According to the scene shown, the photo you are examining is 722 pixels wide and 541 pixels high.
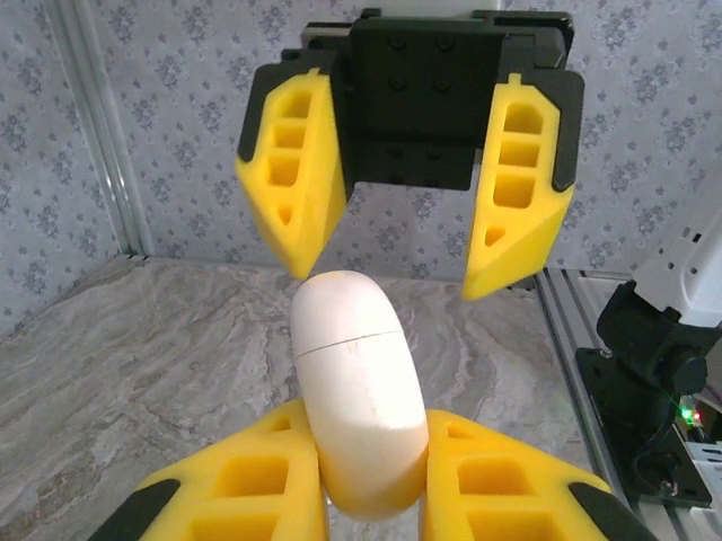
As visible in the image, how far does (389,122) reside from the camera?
0.579ft

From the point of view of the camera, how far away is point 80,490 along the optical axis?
393 millimetres

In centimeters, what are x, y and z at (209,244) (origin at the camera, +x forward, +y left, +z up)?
(82.5, 29.3, 5.1)

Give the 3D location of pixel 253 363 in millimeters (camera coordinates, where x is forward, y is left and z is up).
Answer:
(539, 138, -112)

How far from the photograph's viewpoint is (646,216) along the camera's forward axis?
0.672 m

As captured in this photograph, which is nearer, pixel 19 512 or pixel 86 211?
pixel 19 512

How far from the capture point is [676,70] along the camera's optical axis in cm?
57.0

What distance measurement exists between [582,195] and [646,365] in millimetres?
358

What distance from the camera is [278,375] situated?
520 mm

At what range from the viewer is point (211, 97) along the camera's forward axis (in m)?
0.685

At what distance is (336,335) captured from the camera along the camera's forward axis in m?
0.073

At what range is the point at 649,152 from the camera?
0.625m

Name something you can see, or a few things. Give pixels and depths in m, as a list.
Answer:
- case (359, 383): 0.070 m

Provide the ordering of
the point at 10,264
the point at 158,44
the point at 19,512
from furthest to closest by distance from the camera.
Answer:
1. the point at 158,44
2. the point at 10,264
3. the point at 19,512

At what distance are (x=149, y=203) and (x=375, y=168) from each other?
2.393 ft

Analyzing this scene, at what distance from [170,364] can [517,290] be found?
503 mm

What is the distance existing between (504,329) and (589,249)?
238 mm

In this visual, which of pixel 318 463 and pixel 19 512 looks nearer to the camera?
pixel 318 463
